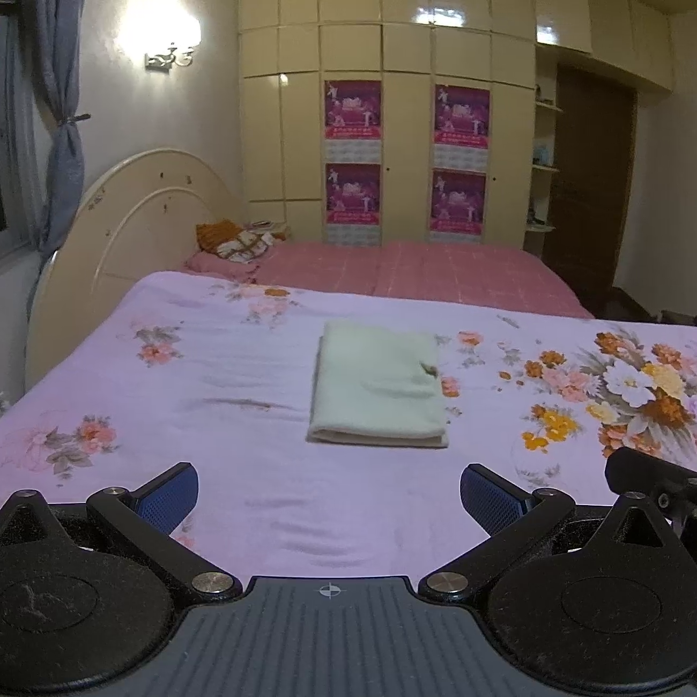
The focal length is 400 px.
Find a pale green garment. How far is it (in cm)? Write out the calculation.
Pixel: (376, 390)
Opposite edges: (313, 379), (441, 390)
Size in the image = √((441 - 313)² + (390 - 379)²) = 128 px
Real size ≈ 19.8 cm
Distance from the camera = focal length · real size / size in the image = 400 · 19.8 / 128 = 61.9 cm
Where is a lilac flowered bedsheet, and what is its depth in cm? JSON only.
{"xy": [168, 385], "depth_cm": 62.8}
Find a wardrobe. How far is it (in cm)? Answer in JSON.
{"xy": [384, 134], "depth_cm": 244.2}
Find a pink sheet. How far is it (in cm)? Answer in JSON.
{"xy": [409, 268], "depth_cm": 193.1}
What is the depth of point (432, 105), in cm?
227.6
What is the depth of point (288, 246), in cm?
246.9
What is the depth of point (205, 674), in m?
0.04
